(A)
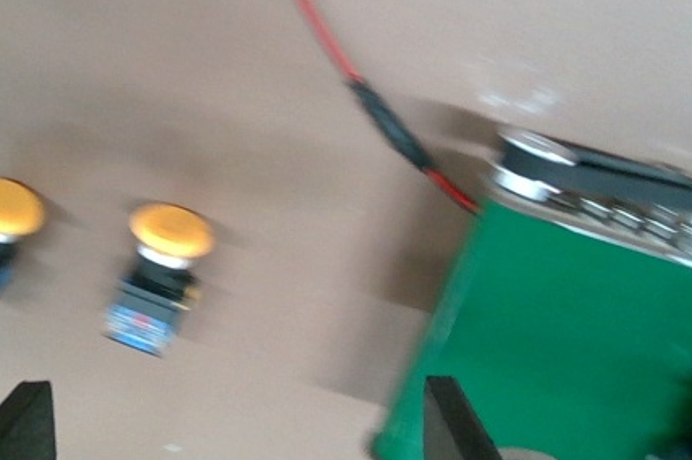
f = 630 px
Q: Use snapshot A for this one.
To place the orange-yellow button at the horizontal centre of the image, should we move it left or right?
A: right
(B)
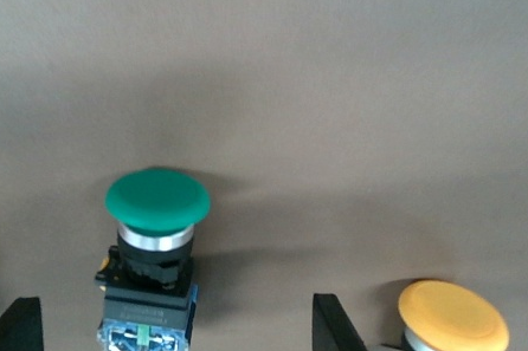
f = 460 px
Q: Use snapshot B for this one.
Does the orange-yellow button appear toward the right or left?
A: right
